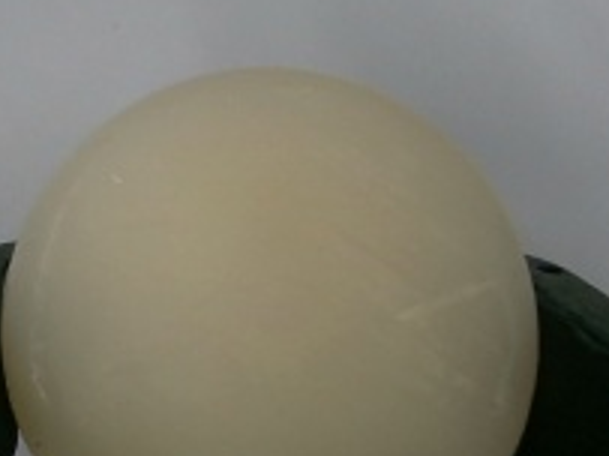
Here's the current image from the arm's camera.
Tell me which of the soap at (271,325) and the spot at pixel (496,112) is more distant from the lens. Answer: The spot at pixel (496,112).
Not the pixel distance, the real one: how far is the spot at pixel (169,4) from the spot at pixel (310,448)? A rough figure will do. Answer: 10 cm.
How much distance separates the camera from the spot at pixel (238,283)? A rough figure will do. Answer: 6 cm.
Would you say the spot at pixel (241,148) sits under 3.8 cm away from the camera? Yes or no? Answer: No.
